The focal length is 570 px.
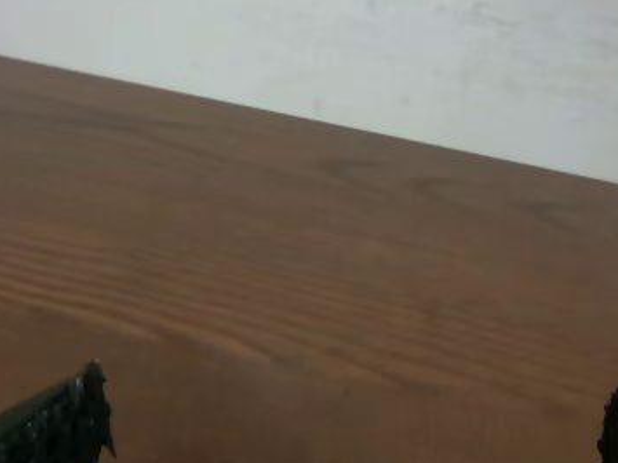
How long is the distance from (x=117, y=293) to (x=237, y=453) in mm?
132

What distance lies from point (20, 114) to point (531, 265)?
0.463 m

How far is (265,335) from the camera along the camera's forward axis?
1.120 ft

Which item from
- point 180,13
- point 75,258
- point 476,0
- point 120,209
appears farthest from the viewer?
point 180,13

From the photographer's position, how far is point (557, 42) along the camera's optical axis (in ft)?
1.759

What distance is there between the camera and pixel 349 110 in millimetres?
604

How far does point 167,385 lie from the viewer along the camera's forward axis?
0.992 feet

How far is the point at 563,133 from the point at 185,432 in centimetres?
49.6

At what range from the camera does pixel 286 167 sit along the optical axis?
1.693ft

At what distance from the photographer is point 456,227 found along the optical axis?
1.553 feet

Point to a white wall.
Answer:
(495,20)

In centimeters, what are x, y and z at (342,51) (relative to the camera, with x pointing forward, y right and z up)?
(56.9, 3.4, 18.4)

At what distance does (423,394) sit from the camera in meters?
0.320

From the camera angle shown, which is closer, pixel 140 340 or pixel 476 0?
pixel 140 340

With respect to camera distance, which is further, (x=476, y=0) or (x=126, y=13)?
(x=126, y=13)

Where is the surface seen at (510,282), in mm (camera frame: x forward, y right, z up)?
(420, 154, -39)

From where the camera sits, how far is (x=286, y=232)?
17.01 inches

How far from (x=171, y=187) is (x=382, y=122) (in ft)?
0.829
